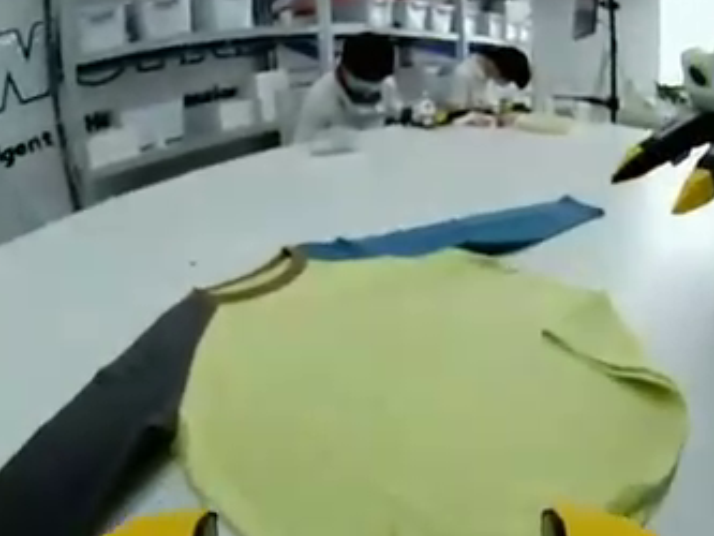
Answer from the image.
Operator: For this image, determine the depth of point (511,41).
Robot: Roughly 411.3 cm from the viewpoint.
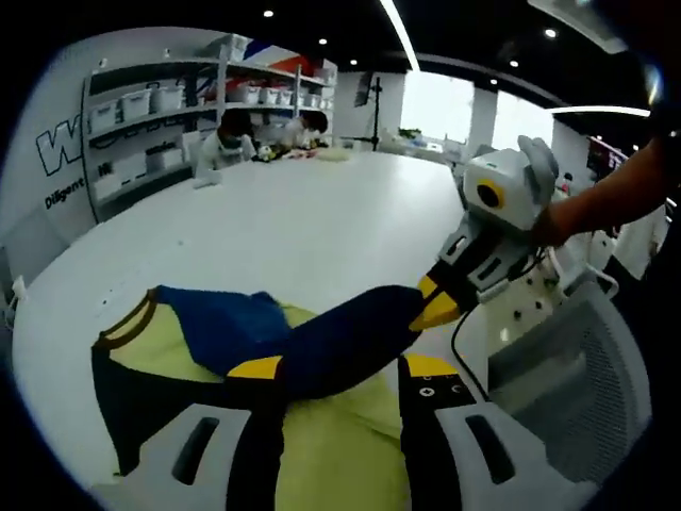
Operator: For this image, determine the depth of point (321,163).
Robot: Roughly 111.5 cm from the viewpoint.
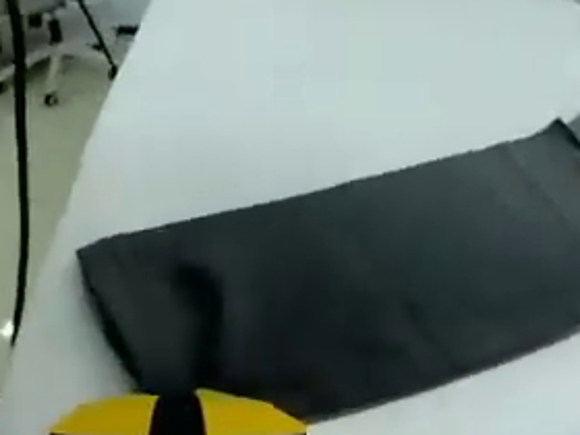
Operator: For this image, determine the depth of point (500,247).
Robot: Roughly 18.1 cm from the viewpoint.
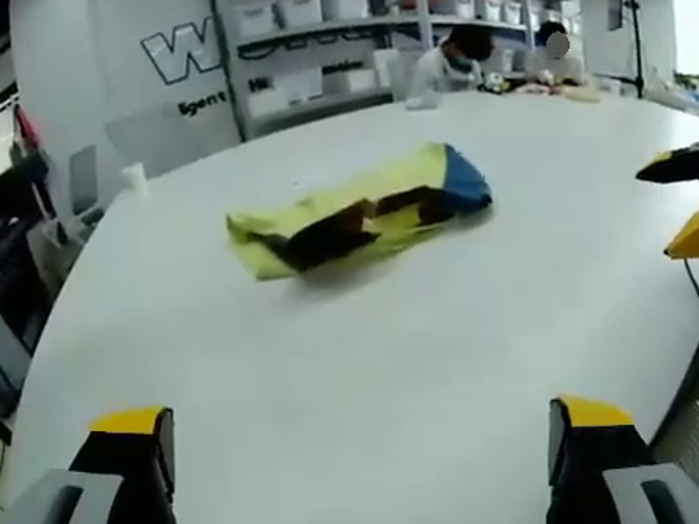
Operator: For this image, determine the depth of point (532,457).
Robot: Roughly 14.6 cm from the viewpoint.
